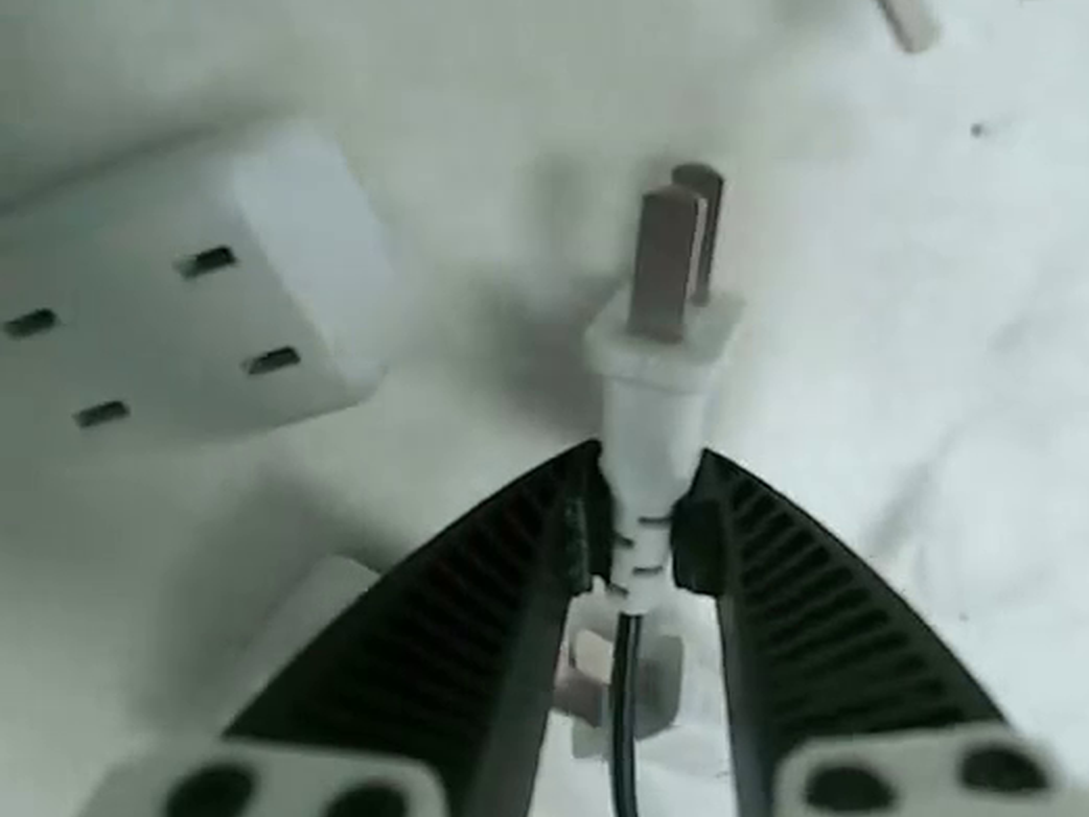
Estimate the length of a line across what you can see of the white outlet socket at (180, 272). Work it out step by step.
True size ≈ 3.8 cm
Endpoints: (152, 157), (221, 437)
Size in pixels = √((221 - 152)² + (437 - 157)²) = 288 px
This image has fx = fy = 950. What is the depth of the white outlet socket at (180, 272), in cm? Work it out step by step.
Depth = focal length × true size / size in pixels = 950 × 3.8 / 288 = 12.5 cm
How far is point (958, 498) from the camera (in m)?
0.14
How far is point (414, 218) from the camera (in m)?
0.12
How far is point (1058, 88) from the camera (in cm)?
10.9
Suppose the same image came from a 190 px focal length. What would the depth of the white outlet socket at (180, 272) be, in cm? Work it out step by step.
Depth = focal length × true size / size in pixels = 190 × 3.8 / 288 = 2.5 cm
